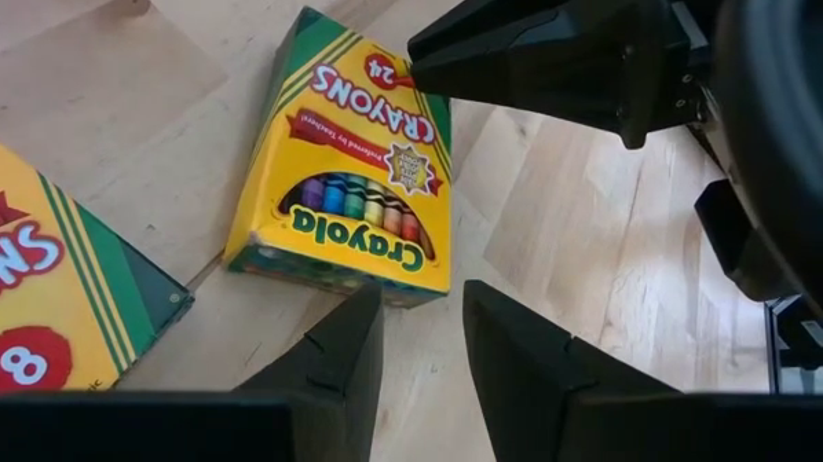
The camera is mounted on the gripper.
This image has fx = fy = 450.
can u tell if the yellow-and-green Crayola crayon box at (341, 223) is left or right of gripper Left, as far as I can tell.
would 2 centimeters of forward travel leave the gripper short of the yellow-and-green Crayola crayon box at (341, 223)
True or false? True
